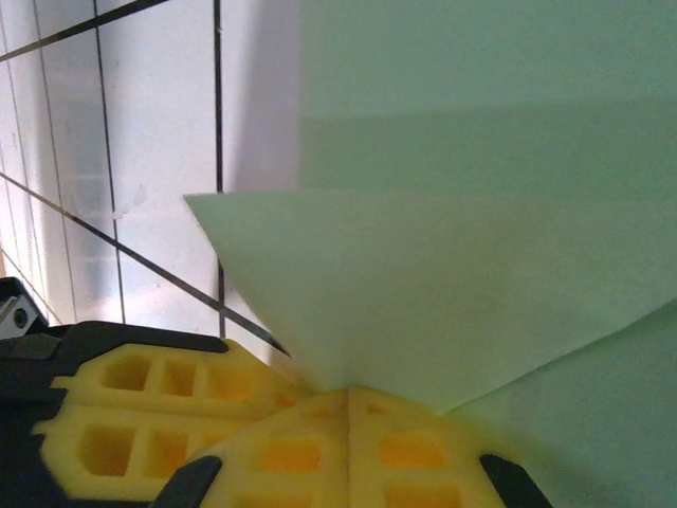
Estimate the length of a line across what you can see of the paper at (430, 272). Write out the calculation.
Real size ~ 4.2 cm
Endpoints: (426, 403), (433, 196)
Size in the image = sqrt((433 - 426)**2 + (403 - 196)**2) = 207 px
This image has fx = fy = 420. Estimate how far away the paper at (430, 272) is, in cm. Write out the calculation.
Depth = focal length * real size / size in the image = 420 * 4.2 / 207 = 8.5 cm
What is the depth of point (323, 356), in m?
0.103
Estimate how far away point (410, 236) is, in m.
0.081
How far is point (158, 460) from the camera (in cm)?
8.5
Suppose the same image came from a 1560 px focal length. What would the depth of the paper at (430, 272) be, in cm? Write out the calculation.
Depth = focal length * real size / size in the image = 1560 * 4.2 / 207 = 31.7 cm
